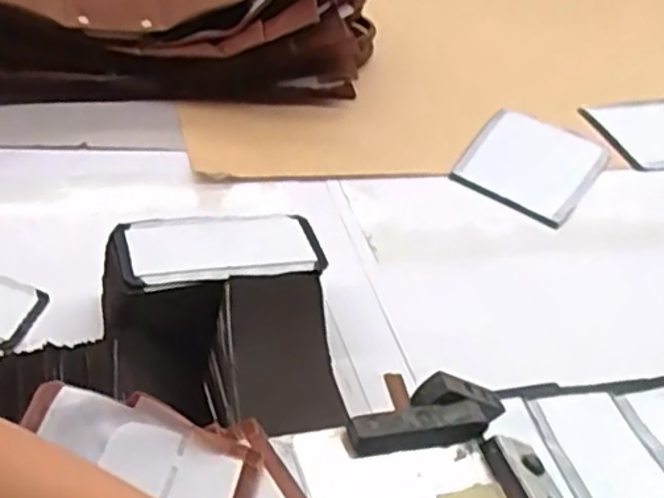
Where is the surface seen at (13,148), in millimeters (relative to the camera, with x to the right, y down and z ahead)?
(-355, -113, 786)

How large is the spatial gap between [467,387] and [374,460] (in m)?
0.078

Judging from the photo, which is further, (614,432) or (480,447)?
(614,432)

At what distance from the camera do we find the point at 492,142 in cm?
92.5

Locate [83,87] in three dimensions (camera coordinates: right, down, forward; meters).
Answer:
(-0.301, -0.196, 0.867)

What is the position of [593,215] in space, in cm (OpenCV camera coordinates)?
(26.6, -3.7, 85.9)

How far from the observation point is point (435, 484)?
438 mm

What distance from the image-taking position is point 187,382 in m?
0.595

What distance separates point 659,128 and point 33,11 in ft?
2.510

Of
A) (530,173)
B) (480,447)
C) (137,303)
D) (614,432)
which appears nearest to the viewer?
(480,447)

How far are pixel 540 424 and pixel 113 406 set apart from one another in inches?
14.88

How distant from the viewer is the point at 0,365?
0.527 metres

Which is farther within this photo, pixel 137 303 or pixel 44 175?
pixel 44 175

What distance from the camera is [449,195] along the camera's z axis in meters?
0.853

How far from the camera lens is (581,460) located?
2.096 feet

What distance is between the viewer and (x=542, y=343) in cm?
69.8

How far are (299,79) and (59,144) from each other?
30.1 centimetres

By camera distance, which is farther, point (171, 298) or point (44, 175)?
point (44, 175)

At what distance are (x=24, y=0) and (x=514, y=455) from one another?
715mm

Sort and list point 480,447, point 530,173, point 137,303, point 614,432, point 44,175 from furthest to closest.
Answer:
point 530,173 → point 44,175 → point 614,432 → point 137,303 → point 480,447

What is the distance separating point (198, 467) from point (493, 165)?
0.600 meters

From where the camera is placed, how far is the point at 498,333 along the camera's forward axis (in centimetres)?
69.8

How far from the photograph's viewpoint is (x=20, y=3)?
82.5 cm
